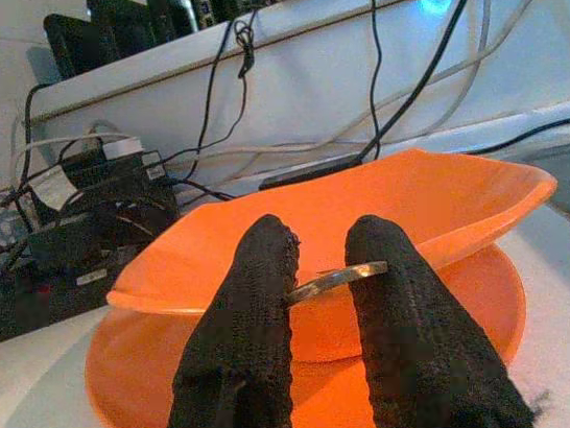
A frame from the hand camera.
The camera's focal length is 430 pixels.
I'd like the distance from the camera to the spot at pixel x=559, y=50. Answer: It's roughly 48.9 centimeters from the lens.
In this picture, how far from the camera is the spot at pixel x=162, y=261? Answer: That's 24.1 centimeters.
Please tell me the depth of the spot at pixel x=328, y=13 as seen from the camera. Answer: That's 51.8 centimeters.
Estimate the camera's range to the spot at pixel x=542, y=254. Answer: The camera is 25.8 centimeters from the spot at pixel x=542, y=254.
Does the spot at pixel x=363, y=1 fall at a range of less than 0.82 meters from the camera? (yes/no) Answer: yes
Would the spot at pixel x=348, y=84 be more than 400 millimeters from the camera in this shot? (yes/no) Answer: yes
